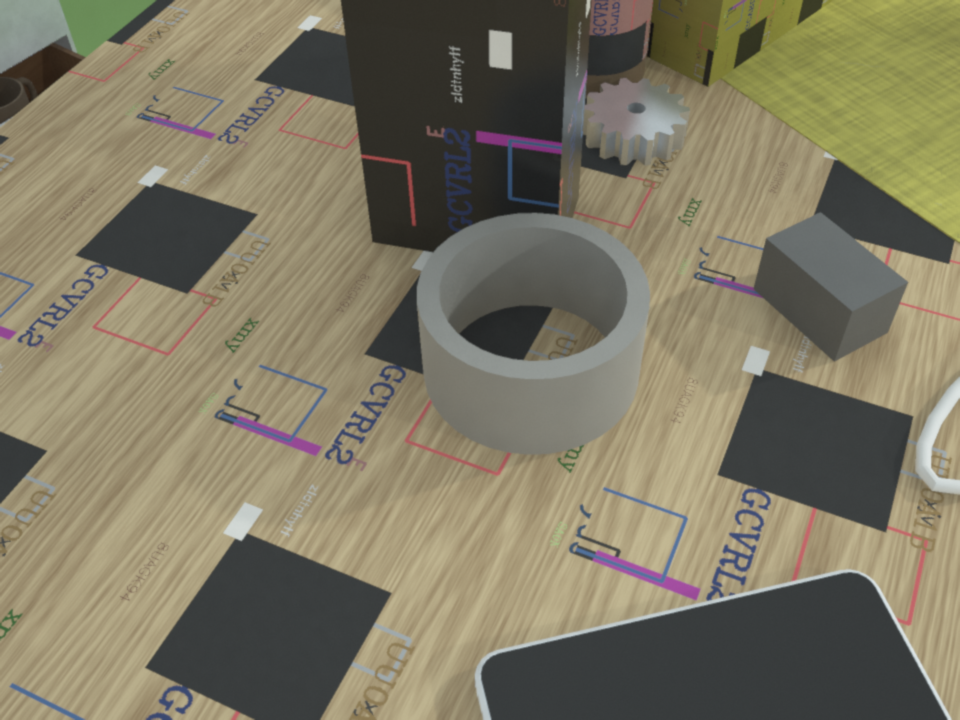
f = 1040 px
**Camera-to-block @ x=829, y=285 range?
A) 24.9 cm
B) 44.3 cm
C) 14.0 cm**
B

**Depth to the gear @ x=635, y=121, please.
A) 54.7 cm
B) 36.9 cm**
A

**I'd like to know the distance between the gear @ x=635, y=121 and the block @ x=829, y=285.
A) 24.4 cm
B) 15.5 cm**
B

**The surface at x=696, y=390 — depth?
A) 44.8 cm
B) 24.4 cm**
A

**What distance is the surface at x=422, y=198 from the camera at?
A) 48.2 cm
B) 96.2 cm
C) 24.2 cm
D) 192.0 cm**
A

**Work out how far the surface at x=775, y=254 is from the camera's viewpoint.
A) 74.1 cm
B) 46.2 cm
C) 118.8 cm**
B

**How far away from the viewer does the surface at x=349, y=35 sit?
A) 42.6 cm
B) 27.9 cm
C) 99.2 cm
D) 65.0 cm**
A

